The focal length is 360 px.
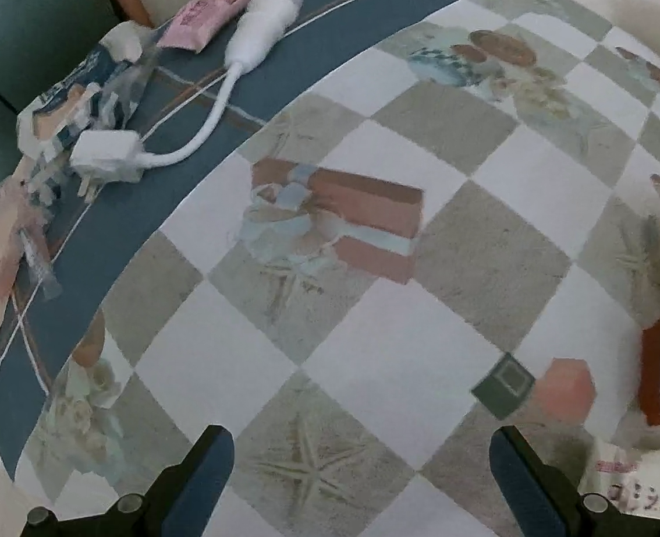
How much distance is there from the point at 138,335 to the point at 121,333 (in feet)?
0.043

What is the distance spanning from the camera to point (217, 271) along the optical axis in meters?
0.170

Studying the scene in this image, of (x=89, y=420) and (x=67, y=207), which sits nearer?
(x=89, y=420)

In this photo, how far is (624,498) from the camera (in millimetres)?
84

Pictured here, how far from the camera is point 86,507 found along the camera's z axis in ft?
0.445

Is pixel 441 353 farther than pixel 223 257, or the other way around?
pixel 223 257

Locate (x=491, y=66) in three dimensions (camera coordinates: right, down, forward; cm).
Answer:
(10.3, -14.3, 19.8)

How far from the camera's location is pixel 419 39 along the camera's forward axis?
21.7 cm

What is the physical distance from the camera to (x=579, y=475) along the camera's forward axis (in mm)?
107

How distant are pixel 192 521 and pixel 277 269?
0.377ft

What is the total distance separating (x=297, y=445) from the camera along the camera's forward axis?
13.5 cm

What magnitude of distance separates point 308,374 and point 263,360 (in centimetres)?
2.1

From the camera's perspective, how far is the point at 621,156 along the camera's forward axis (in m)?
0.161

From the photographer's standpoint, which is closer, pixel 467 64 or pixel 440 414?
pixel 440 414

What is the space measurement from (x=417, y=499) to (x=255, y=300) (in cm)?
11.2

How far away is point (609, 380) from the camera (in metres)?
0.120

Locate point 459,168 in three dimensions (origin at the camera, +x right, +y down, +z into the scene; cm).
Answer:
(6.4, -5.3, 17.0)
